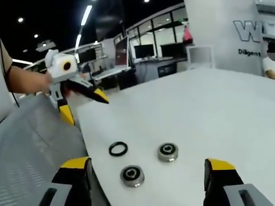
Prompt: The wheels at x=132, y=175: more than 0.4 m from the lens or not?
1) No
2) Yes
Response: 1

Prompt: Please compare point x=224, y=150 and point x=216, y=123 and say which is nearer to the camera.
1) point x=216, y=123
2) point x=224, y=150
Response: 2

Prompt: What's nearer the camera in this picture, point x=189, y=131 or point x=234, y=149?
1) point x=189, y=131
2) point x=234, y=149
Response: 2

Prompt: i need the depth for point x=191, y=15
1) 1.972 m
2) 3.913 m
3) 15.399 m
4) 7.762 m
Response: 1

Prompt: Can you measure point x=219, y=10 to the wheels at x=132, y=175?
1) 2.876 m
2) 5.284 m
3) 9.706 m
Response: 1

Prompt: How far back from point x=219, y=10 is point x=85, y=23 along the optical axis?
1) 2.792 m
2) 1.001 m
3) 1.983 m
4) 1.409 m
Response: 4

